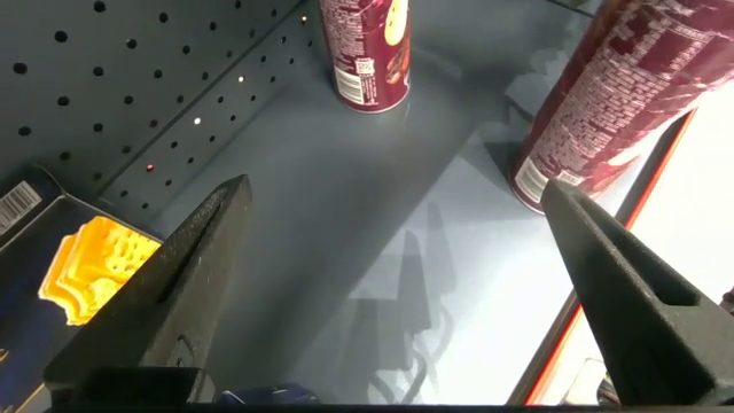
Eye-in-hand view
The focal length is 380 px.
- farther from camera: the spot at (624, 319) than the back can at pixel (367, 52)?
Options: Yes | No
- No
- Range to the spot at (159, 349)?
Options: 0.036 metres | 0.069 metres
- 0.069 metres
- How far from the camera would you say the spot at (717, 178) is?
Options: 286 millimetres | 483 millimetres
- 286 millimetres
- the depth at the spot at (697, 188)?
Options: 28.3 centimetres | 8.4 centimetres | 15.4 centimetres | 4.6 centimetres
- 28.3 centimetres
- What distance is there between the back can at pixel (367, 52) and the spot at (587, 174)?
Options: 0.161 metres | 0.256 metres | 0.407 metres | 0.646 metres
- 0.161 metres
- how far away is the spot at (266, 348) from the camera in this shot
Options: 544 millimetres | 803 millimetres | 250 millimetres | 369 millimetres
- 250 millimetres
